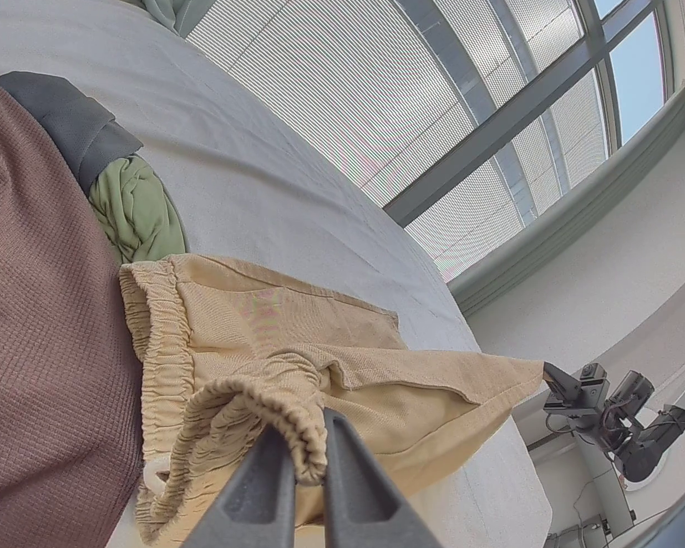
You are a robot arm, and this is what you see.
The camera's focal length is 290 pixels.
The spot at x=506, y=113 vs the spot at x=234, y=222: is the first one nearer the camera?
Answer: no
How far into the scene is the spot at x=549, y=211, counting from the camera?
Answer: 66.1 inches
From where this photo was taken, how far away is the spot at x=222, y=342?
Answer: 6.8 inches
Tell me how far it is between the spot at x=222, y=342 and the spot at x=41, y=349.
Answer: 4.1 inches
